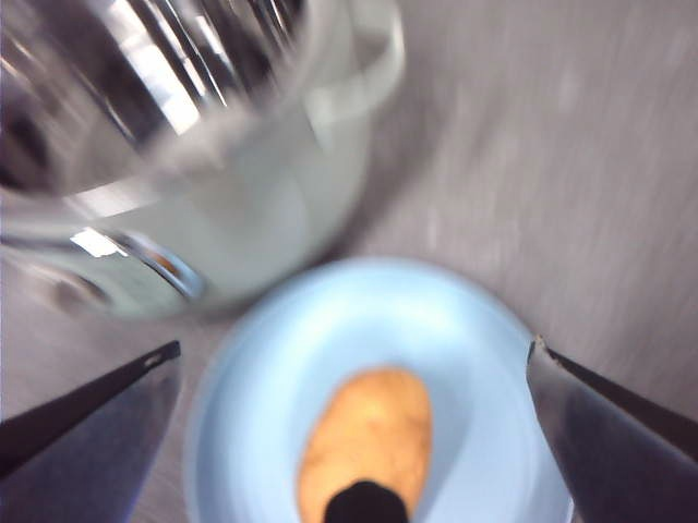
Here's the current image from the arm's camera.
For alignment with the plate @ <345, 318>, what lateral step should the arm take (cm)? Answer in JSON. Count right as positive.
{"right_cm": -0.7}
